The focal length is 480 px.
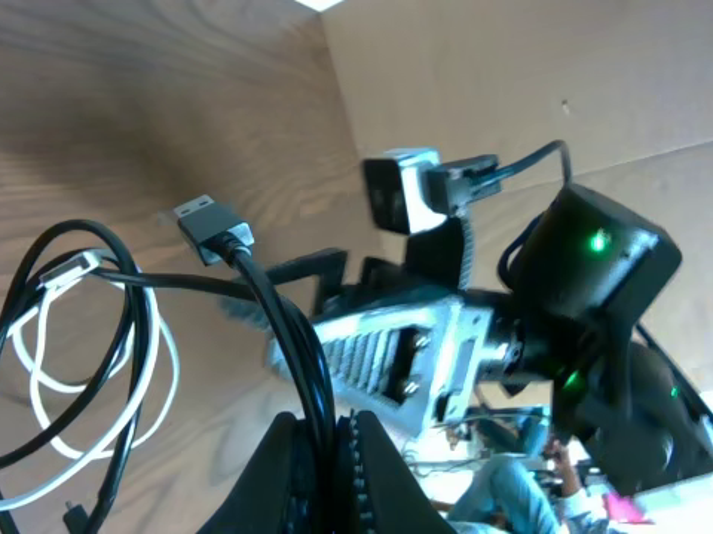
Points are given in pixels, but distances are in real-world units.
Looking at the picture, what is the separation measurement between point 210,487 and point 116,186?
29.8cm

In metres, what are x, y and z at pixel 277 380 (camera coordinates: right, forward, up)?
(-0.097, 0.580, -0.138)

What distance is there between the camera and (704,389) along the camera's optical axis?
80.5cm

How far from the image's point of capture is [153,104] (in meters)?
0.476

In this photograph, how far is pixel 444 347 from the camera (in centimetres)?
20.5

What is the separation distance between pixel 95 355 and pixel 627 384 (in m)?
0.369

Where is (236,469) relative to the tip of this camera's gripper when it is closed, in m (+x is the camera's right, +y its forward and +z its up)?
(-0.119, 0.400, -0.178)

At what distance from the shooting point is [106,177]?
0.410m

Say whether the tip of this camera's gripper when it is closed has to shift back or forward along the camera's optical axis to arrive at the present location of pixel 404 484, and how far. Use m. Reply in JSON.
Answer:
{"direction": "back", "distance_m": 0.029}

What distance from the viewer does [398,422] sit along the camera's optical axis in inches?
8.18

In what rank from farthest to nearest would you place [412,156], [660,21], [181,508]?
[660,21], [181,508], [412,156]

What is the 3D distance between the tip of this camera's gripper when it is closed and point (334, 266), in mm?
193

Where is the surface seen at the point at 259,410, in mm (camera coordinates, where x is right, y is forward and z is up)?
(-112, 543, -163)

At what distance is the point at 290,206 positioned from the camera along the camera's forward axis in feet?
2.226

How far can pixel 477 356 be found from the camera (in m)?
0.229

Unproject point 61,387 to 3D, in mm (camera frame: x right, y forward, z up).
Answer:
(-217, 341, -89)

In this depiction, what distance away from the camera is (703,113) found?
0.720 metres

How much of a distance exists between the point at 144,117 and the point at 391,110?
1.709ft

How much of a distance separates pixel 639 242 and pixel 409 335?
0.130 meters

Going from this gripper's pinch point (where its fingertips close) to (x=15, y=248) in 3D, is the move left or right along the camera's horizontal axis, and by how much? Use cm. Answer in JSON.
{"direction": "left", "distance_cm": 23.9}

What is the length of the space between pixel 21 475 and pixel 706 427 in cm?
43.3

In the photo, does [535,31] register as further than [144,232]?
Yes

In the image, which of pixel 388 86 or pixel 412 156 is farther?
pixel 388 86

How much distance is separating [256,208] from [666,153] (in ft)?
2.023

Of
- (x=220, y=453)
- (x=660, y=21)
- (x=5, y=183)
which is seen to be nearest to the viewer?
(x=5, y=183)

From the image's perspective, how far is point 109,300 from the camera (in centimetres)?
39.2

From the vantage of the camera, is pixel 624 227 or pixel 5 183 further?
pixel 5 183
